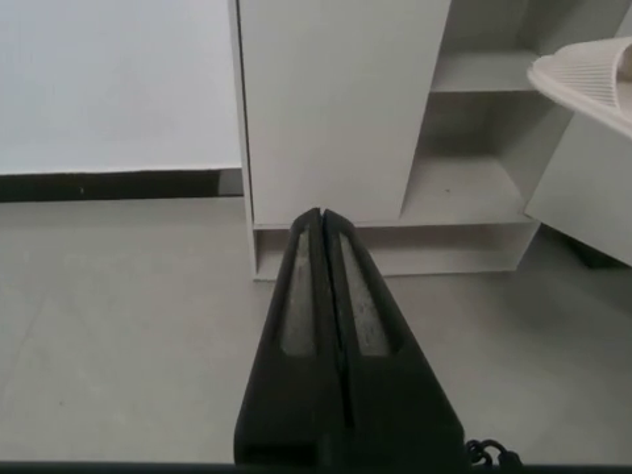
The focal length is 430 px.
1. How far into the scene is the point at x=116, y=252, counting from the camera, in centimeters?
Roughly 64.8 centimeters from the viewpoint.
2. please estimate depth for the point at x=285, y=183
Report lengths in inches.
About 20.0 inches.
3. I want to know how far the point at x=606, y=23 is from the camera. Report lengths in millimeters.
The camera is 439 millimeters from the point at x=606, y=23.
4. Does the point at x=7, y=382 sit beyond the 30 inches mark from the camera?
no
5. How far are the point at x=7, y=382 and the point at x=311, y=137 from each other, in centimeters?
46.7 centimeters or so.
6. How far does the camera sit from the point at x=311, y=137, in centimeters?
47.1 centimeters, roughly.
